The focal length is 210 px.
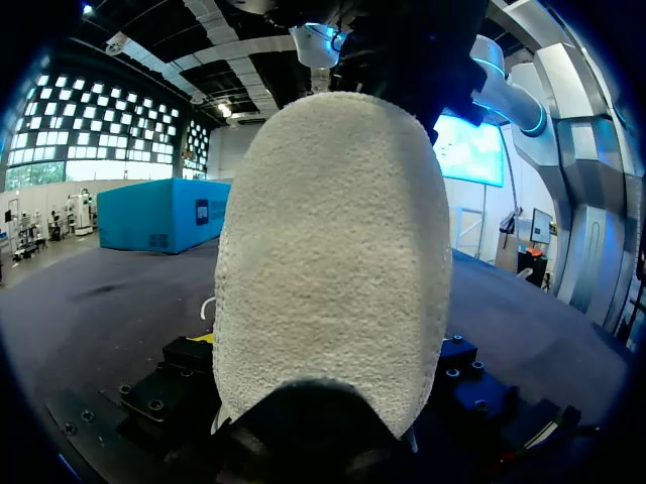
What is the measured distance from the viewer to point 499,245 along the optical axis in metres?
2.154

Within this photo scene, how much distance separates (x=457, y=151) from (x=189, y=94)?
19.726ft

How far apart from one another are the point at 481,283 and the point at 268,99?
6.235m

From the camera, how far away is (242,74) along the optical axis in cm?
329.9

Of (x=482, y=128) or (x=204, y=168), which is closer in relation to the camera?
(x=482, y=128)

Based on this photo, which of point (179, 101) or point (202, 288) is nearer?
point (202, 288)

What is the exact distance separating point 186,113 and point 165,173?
186.6 centimetres

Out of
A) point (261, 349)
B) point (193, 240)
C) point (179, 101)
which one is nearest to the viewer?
point (261, 349)

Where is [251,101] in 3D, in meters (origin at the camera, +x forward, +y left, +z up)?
(4.810, 1.971, 4.136)

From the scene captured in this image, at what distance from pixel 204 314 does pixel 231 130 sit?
6842mm

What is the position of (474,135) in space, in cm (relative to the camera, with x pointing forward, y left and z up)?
(141.9, -144.6, 104.8)

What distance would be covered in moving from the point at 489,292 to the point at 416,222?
0.285 metres

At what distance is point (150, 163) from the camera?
3820 millimetres

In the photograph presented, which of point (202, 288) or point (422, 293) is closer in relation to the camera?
point (422, 293)

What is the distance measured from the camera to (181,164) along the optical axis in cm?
471.4

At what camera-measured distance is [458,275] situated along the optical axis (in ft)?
0.976

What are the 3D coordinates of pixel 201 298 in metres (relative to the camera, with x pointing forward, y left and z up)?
(0.191, 0.123, -0.054)

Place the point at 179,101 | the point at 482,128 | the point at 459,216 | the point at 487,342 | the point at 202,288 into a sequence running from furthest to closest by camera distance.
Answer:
1. the point at 179,101
2. the point at 459,216
3. the point at 482,128
4. the point at 202,288
5. the point at 487,342

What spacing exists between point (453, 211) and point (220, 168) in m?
5.968

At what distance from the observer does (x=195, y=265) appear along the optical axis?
0.286m

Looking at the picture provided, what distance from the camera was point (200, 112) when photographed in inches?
185.74

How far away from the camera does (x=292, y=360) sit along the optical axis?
0.043m

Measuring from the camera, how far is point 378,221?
1.78 inches
